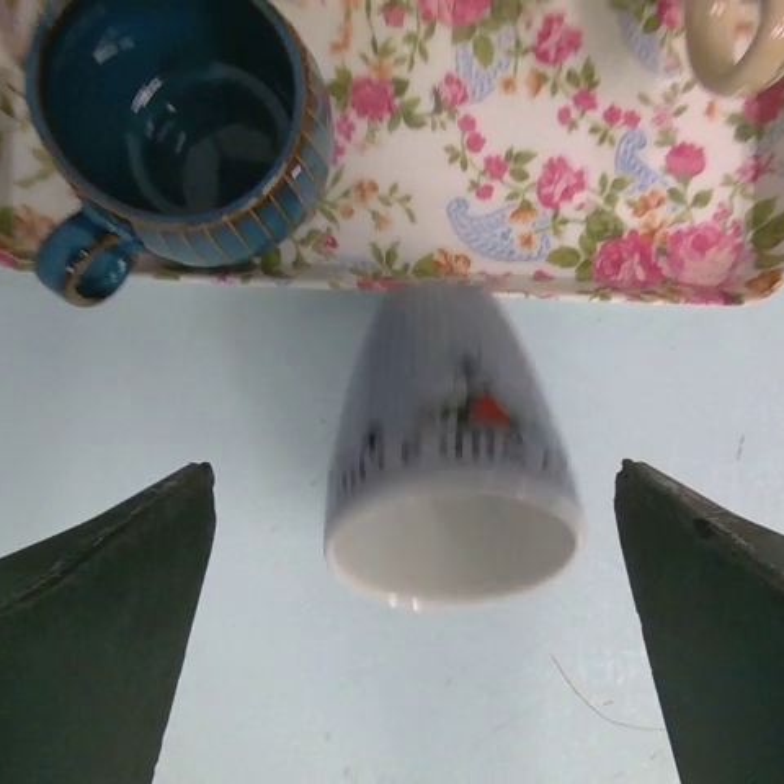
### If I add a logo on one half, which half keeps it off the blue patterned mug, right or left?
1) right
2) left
1

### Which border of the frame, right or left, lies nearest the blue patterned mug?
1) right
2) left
2

